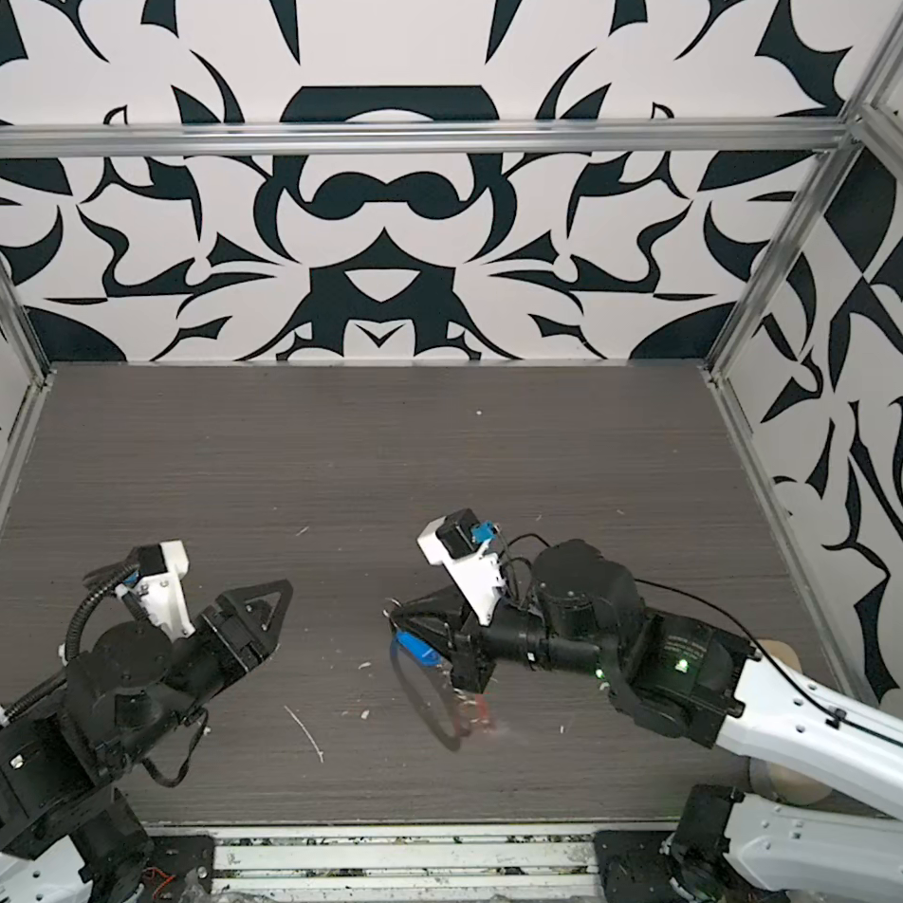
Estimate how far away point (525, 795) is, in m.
0.808
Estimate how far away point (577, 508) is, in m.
1.047
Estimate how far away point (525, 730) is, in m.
0.849
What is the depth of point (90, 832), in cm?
65.7
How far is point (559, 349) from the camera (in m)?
1.258
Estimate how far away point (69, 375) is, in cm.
124.4
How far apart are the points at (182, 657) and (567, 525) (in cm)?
63.3
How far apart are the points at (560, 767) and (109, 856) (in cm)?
48.9
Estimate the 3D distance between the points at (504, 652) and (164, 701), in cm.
27.5
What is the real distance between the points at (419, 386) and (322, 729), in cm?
62.1
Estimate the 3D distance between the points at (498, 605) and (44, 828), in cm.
37.9
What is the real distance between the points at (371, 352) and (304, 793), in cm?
71.9
